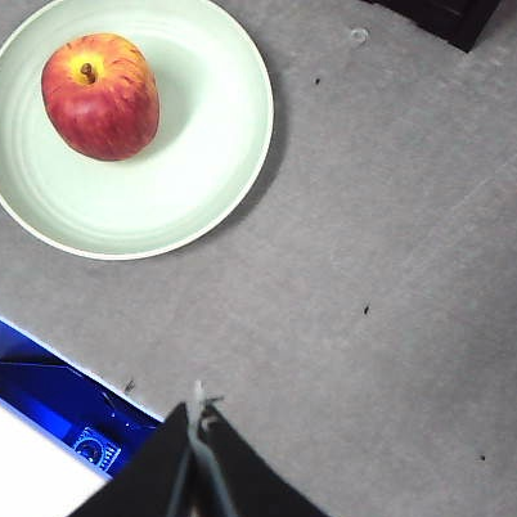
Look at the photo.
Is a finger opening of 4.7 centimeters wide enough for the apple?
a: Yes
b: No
b
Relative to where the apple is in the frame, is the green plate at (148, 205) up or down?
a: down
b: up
a
